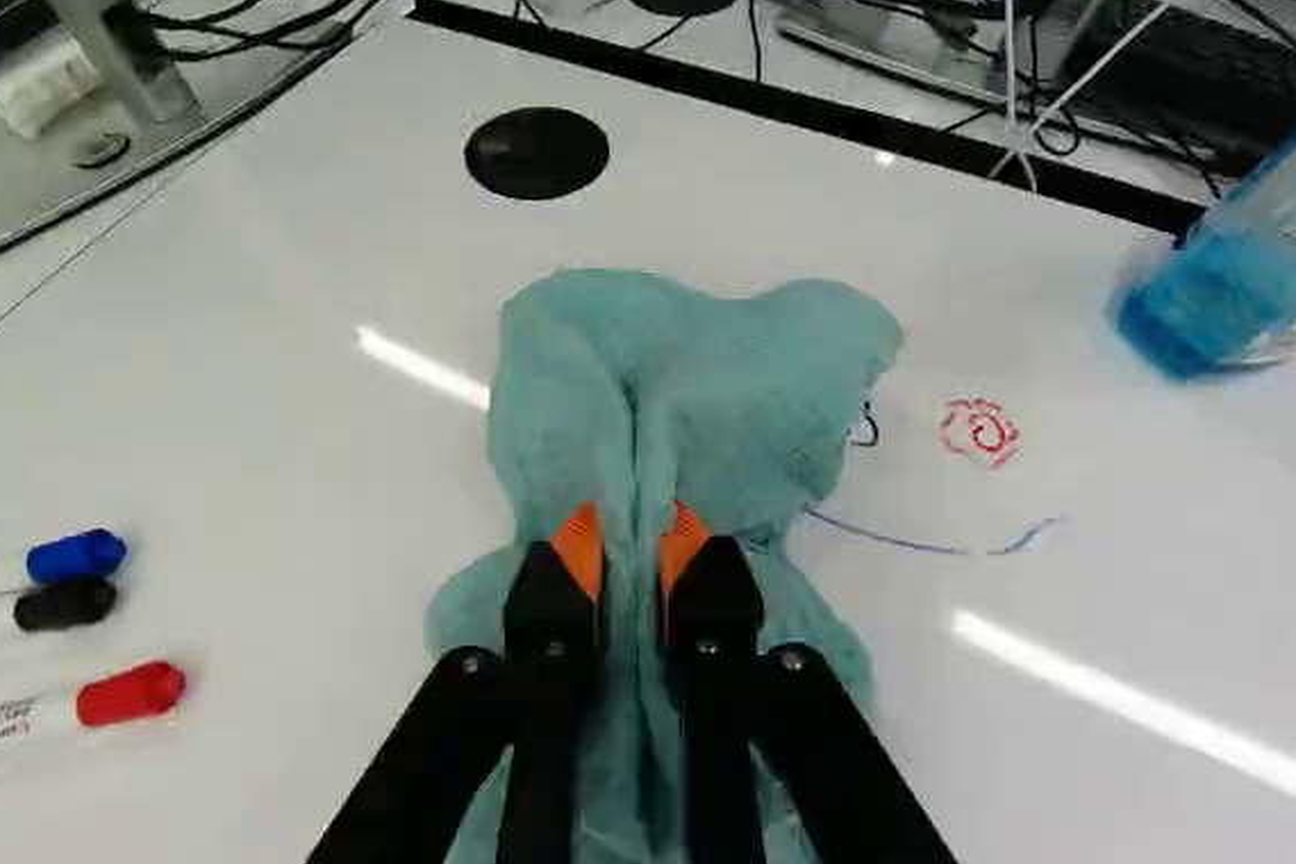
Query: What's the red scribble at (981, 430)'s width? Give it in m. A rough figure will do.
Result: Close to 0.04 m.
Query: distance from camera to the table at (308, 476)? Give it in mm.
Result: The camera is 235 mm from the table at (308, 476).
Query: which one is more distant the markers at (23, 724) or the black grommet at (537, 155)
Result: The black grommet lies farther out.
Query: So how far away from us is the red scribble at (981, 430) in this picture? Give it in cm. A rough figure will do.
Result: It's roughly 25 cm from the lens.
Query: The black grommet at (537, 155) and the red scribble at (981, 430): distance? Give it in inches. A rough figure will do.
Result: I get 11 in.
